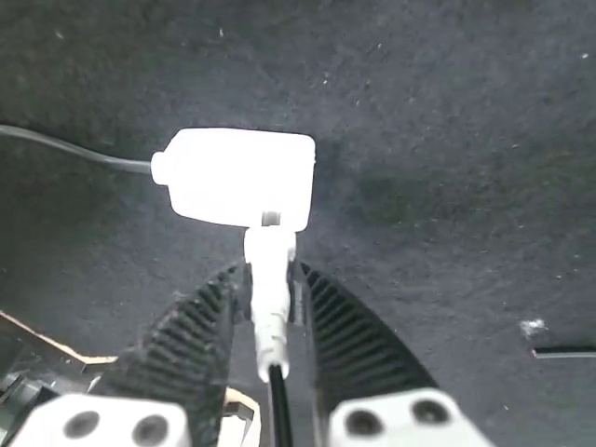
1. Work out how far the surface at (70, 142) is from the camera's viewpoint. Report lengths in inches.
6.3 inches.
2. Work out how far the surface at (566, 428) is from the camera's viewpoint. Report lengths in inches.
9.2 inches.
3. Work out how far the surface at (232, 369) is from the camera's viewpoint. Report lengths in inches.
9.3 inches.
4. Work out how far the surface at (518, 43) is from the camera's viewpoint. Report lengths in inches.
4.7 inches.
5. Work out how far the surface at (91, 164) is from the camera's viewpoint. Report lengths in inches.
6.5 inches.
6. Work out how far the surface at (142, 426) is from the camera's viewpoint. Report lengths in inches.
2.9 inches.
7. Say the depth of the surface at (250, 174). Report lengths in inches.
5.3 inches.
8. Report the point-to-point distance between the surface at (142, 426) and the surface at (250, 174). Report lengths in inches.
3.2 inches.
